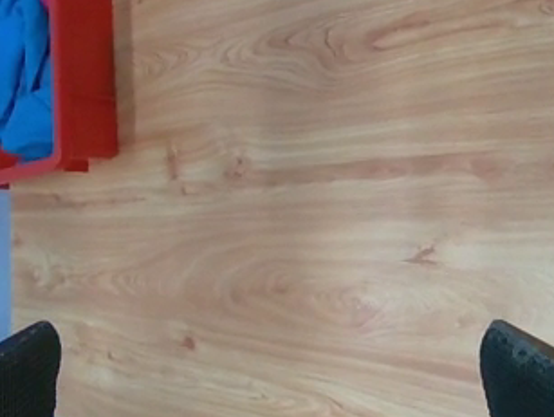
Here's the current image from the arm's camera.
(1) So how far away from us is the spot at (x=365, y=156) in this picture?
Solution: Approximately 51.9 cm.
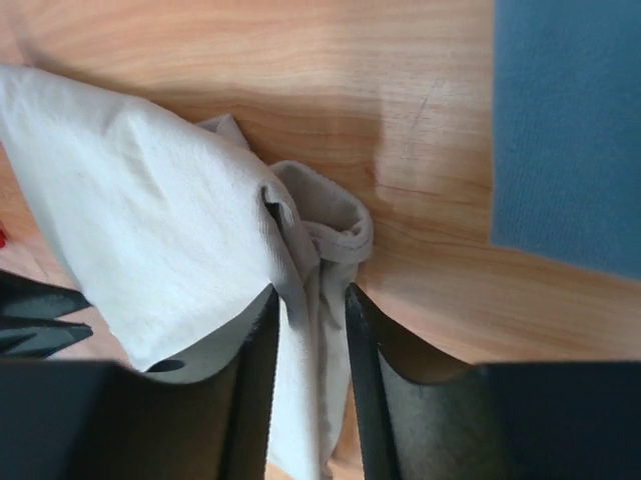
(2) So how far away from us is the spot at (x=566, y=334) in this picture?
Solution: Approximately 11.5 cm.
